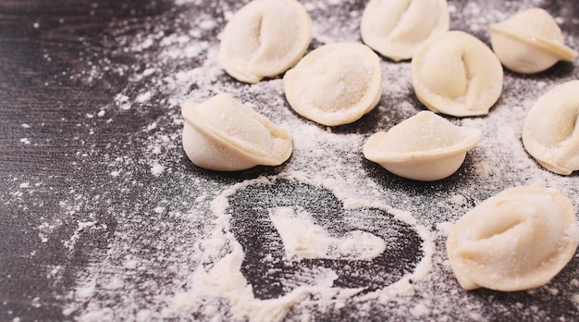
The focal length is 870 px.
How far away does the pelmeni dumpling located at (513, 240) sit from the point where this was shot, in millimetres?
266

farther from camera: the point at (569, 181) or the point at (189, 43)?
point at (189, 43)

How far does the point at (560, 154) lie from the point of view of this shot, in millimetres?
309

I need to know if the point at (409, 43) is closer than 730 mm to the camera.
Yep

What is the distance between the point at (569, 181) and the pelmeni dumpling located at (513, 240), measured point to point, in millimetres?
54

